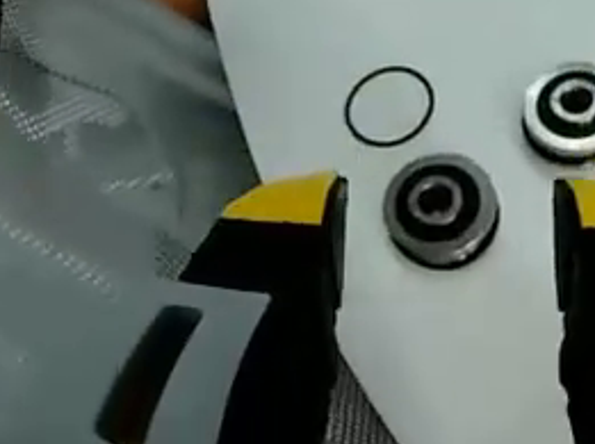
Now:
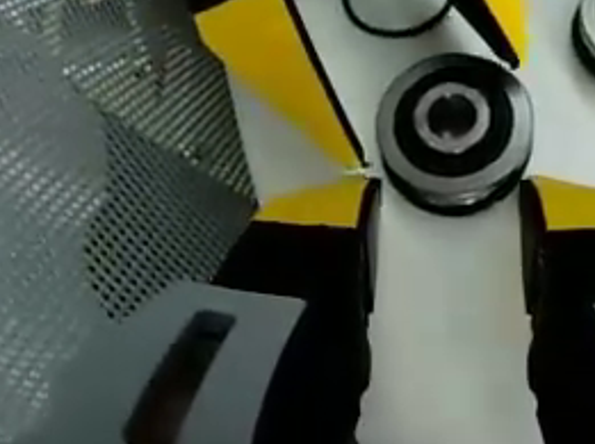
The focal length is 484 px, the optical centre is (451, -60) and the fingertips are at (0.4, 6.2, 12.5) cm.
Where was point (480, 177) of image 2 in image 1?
[464, 239]
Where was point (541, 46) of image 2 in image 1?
[501, 137]
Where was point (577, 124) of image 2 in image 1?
[538, 191]
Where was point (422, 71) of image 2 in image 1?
[412, 170]
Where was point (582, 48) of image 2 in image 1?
[530, 138]
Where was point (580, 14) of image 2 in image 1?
[524, 113]
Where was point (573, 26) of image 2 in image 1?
[522, 121]
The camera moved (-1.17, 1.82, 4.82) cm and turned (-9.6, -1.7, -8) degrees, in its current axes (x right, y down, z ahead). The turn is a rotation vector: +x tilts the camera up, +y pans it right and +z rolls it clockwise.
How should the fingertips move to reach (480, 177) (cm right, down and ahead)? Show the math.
Same point in image 1: (464, 239)
Lens distortion: too large to triangulate
Estimated depth ~ 10.8 cm
Right of the camera ~ 0.7 cm
Down from the camera ~ 5.8 cm
Offset = (right, down, depth) - fingertips = (0.7, 5.8, 10.8) - (0.4, 6.2, 12.5) = (0.3, -0.4, -1.7) cm
If I closed now, would that point be between the fingertips? yes
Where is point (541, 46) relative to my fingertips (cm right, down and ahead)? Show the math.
Same point in image 1: (501, 137)
Lens distortion: large, but it has little effect on this depth
With the camera's turn undone = (501, 137) rotated by (9.6, 1.7, 8) degrees = (491, 54)
Parallax in x = 491 - 541 = -50 px
Pixels from centre = 491 - 451 = 40 px
Depth = (focal length * move right - pixels from centre * move ahead) / parallax = (484 * (-1.17) - 40 * 4.82) / (-50) = (-566.28 - 192.8) / (-50) = -759.08 / (-50) = 15.2 cm
Right of the camera = (x - centre x) * depth / focal length = (541 - 451) * 15.2 / 484 = 2.8 cm
Down from the camera = (y - centre y) * depth / focal length = (46 - (-60)) * 15.2 / 484 = 3.3 cm
Offset = (right, down, depth) - fingertips = (2.8, 3.3, 15.2) - (0.4, 6.2, 12.5) = (2.4, -2.9, 2.7) cm
If I closed now, would that point be between the fingertips? no
